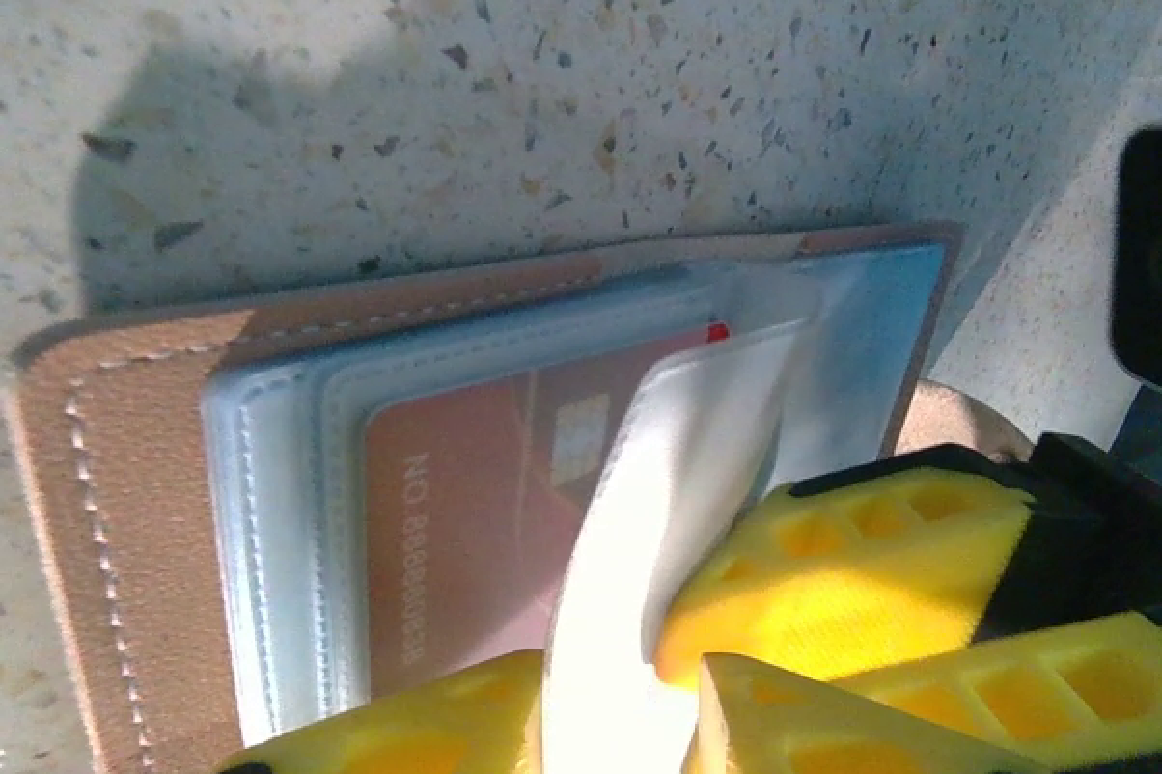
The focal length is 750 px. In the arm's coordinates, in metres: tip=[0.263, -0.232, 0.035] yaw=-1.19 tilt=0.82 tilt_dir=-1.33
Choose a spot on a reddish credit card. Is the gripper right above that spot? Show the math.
Reddish credit card: at (473, 533)
Spot straight below the gripper: (513, 599)
Gap right in the image ≈ -0.005 m
Gap up in the image ≈ 0.015 m
Image right, in the arm's axes = (cos(yaw), sin(yaw)) = (cos(-1.19), sin(-1.19)) = (0.372, -0.928)
Image up, in the arm's axes = (-sin(yaw), cos(yaw)) = (0.928, 0.372)
Move = gap right × image right + gap up × image up = -0.005 × (0.372, -0.928) + 0.015 × (0.928, 0.372) = (0.012, 0.010) m
Goal = tip + move = (0.263, -0.232) + (0.012, 0.010) = (0.275, -0.222) m
Distance to move = √(0.012² + 0.010²) = 0.016 m
Lined up (within 0.02 m)? 0.016 < 0.02, so yes
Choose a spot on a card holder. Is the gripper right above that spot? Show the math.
Card holder: at (114, 533)
Spot straight below the gripper: (513, 599)
Gap right in the image ≈ -0.039 m
Gap up in the image ≈ 0.035 m
Image right, in the arm's axes = (cos(yaw), sin(yaw)) = (cos(-1.19), sin(-1.19)) = (0.372, -0.928)
Image up, in the arm's axes = (-sin(yaw), cos(yaw)) = (0.928, 0.372)
Move = gap right × image right + gap up × image up = -0.039 × (0.372, -0.928) + 0.035 × (0.928, 0.372) = (0.018, 0.049) m
Goal = tip + move = (0.263, -0.232) + (0.018, 0.049) = (0.281, -0.183) m
Distance to move = √(0.018² + 0.049²) = 0.052 m
Lined up (within 0.02 m)? 0.052 ≥ 0.02, so no
